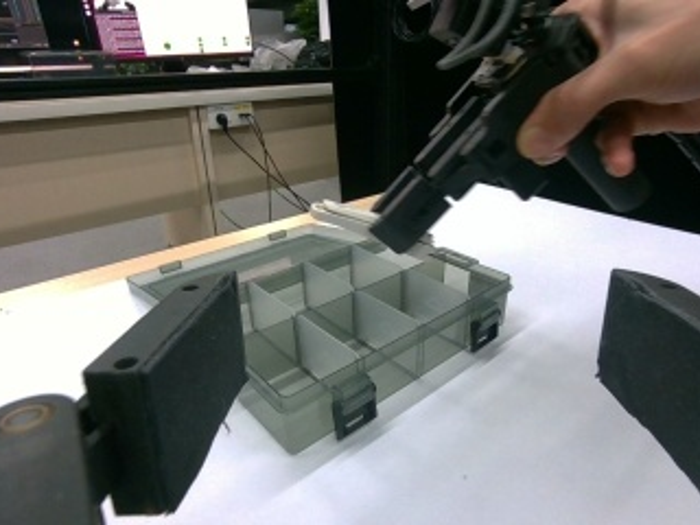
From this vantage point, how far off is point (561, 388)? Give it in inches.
The depth of point (561, 388) is 11.4 inches.
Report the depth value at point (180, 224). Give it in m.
The distance between the lens and point (180, 224) is 1.491 meters.
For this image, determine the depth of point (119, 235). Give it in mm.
Along the camera's viewing axis, point (119, 235) is 1525 millimeters out.
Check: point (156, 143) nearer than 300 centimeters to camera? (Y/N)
Y
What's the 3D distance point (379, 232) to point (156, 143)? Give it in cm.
Point (379, 232) and point (156, 143) sit about 129.8 centimeters from each other.
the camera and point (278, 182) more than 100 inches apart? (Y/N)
N
